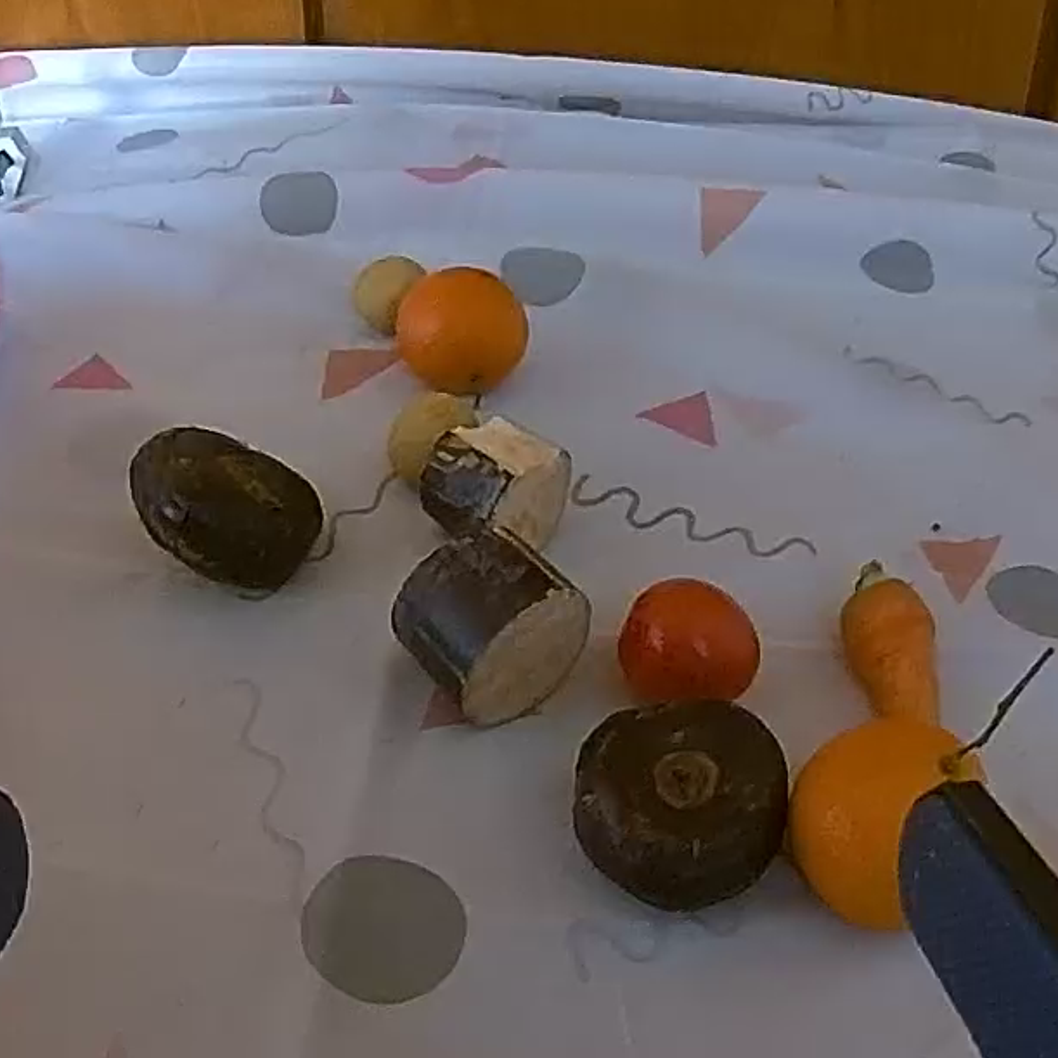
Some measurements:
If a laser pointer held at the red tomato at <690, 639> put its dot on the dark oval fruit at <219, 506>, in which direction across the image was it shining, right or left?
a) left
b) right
a
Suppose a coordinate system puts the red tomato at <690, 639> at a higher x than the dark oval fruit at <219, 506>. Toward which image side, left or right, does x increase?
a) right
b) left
a
